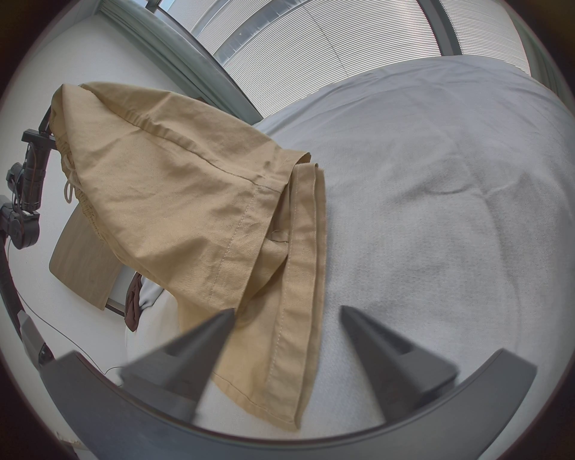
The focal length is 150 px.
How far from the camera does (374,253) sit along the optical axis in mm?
90

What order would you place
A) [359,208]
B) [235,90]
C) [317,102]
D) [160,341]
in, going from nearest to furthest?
[359,208] → [160,341] → [317,102] → [235,90]

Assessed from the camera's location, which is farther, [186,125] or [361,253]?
[186,125]

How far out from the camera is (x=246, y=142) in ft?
0.50

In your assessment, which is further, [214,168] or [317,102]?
[317,102]

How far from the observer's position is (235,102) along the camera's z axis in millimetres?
900

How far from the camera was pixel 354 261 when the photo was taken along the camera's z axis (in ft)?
0.31

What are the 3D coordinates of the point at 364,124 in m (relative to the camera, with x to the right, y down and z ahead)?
(0.112, -0.153, 0.183)

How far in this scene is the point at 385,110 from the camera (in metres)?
0.18

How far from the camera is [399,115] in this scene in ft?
0.50

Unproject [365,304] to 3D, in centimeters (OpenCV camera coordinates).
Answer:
(4.4, 4.2, 7.7)

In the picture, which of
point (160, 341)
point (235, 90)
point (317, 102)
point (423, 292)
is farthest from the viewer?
point (235, 90)

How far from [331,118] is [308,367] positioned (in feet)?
1.20

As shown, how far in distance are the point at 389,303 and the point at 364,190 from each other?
0.296 feet

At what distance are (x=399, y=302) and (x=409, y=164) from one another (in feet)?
0.37

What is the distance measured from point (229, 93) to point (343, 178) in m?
1.24

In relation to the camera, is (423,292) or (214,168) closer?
(423,292)

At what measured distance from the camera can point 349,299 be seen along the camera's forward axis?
84 millimetres

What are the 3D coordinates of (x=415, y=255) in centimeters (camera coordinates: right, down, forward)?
(7.4, 1.5, 7.3)

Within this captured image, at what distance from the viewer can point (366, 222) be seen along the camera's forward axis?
105 mm

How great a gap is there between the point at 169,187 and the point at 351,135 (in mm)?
225

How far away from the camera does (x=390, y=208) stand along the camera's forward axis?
0.324 ft

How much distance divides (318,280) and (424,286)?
6.3 cm
